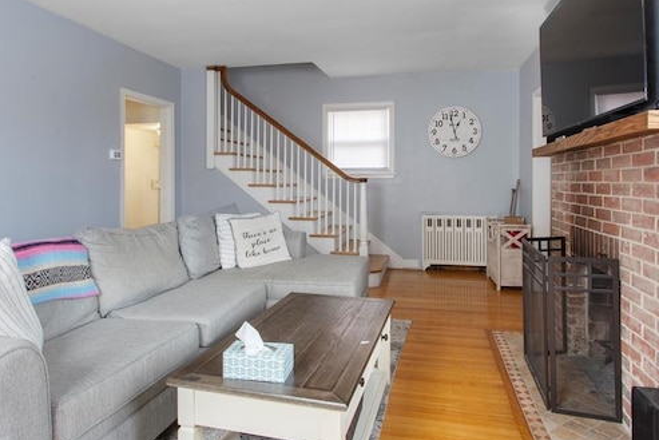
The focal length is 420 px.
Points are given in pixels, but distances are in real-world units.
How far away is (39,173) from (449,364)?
131 inches

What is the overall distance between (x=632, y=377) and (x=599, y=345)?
59cm

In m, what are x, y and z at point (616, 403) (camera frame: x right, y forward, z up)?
(1.30, 1.91, -0.83)

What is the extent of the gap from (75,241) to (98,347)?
727 millimetres

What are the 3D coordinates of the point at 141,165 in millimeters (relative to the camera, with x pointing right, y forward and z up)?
(-2899, 6538, 849)

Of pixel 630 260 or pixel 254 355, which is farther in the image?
pixel 630 260

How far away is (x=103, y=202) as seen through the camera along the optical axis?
3992mm

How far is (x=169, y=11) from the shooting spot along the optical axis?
10.8ft

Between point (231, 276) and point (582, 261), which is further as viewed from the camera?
point (231, 276)

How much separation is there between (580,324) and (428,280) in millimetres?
2345

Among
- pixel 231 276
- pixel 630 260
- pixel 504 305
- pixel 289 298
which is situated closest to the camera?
pixel 630 260

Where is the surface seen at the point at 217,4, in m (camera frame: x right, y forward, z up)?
(-0.84, 3.14, 1.62)

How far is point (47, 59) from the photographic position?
3339 millimetres

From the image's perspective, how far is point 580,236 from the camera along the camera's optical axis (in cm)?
238

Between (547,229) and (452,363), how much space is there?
2350mm

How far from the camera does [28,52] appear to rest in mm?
3192

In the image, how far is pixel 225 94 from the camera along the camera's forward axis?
5232 mm

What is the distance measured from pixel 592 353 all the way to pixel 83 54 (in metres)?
4.47

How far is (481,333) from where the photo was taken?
3.07m

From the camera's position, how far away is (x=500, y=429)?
6.19 ft

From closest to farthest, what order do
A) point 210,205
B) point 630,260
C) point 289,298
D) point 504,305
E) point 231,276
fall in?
point 630,260, point 289,298, point 231,276, point 504,305, point 210,205

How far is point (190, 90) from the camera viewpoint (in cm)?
513

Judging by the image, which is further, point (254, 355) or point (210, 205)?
point (210, 205)
